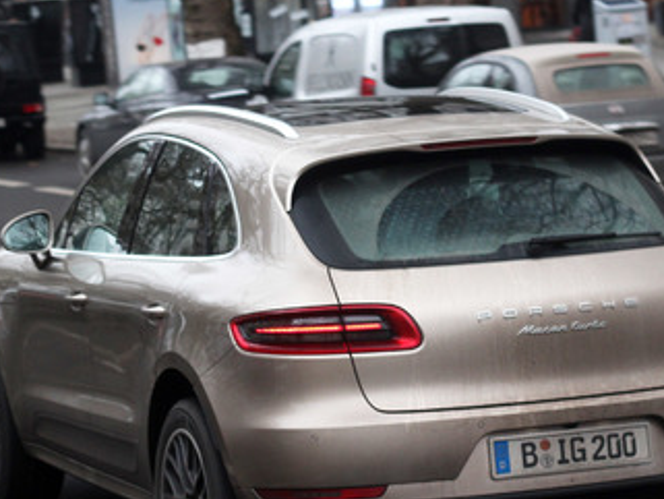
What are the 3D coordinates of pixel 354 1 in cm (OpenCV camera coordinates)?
(43, -469, 4277)

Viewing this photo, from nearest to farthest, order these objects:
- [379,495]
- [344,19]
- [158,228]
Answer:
[379,495] → [158,228] → [344,19]

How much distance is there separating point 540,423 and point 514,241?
21.7 inches

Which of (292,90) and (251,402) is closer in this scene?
(251,402)

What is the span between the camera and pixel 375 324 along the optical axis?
19.9 feet

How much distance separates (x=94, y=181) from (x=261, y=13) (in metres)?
36.2

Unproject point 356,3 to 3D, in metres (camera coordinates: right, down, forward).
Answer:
(0.47, -4.66, 42.86)

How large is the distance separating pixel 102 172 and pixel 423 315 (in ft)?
6.94

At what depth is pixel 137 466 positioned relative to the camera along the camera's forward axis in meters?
6.95

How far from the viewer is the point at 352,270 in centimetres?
617

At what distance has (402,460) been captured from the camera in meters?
5.99

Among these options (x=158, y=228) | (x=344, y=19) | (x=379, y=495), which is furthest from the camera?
(x=344, y=19)

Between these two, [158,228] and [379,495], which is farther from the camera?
[158,228]

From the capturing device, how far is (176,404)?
651cm

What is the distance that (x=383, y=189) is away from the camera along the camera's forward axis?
6.42 meters

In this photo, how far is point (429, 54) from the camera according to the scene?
68.8 ft

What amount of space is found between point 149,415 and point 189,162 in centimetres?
85

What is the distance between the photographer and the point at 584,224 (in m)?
6.44

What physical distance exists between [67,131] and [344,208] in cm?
3044

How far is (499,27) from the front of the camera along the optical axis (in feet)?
69.9

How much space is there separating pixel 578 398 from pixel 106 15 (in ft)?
133

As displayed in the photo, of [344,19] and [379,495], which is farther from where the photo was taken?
[344,19]

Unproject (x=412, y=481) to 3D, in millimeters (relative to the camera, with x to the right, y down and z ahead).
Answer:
(214, 614, 5992)
